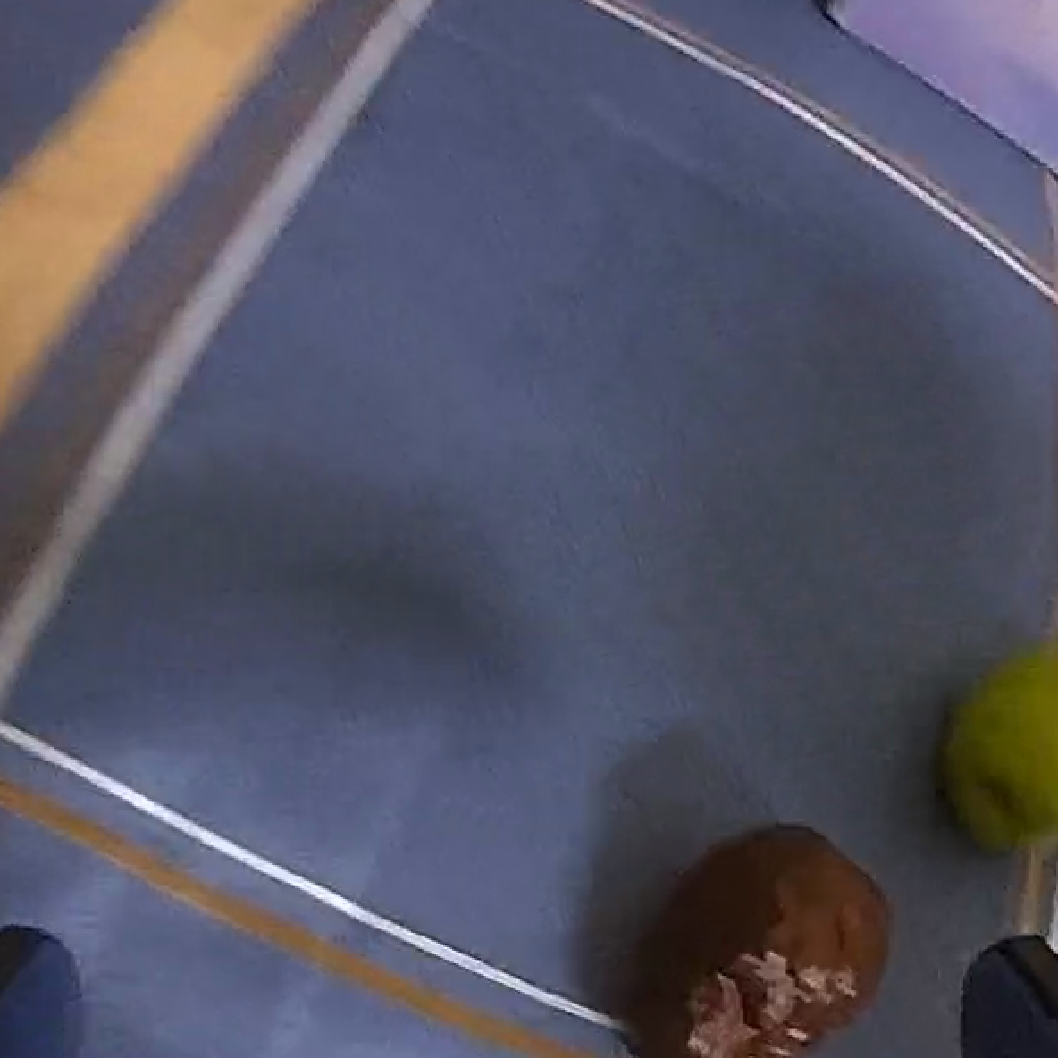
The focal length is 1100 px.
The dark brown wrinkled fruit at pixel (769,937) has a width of 1.7 inches.
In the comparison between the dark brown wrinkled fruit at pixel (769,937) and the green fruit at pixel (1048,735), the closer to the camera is the dark brown wrinkled fruit.
